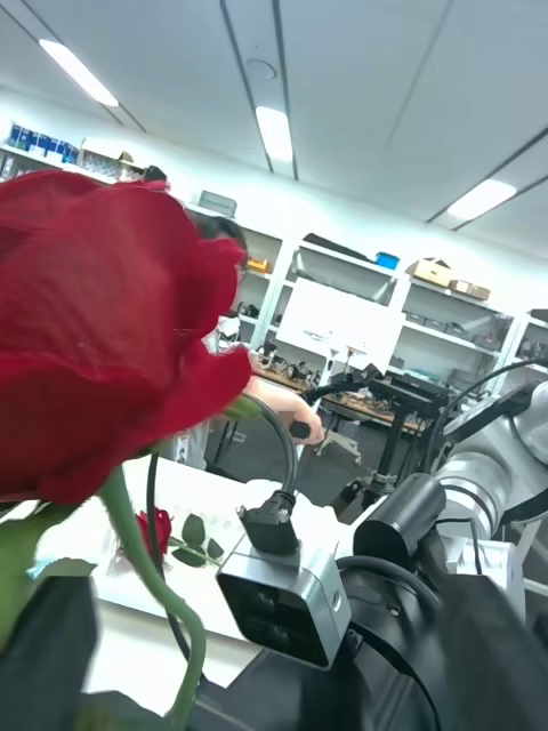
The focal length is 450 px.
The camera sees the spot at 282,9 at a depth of 271 centimetres.
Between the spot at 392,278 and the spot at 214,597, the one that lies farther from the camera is the spot at 392,278.
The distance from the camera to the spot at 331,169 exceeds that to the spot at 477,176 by 84 centimetres.
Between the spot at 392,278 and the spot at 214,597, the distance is 511 centimetres.
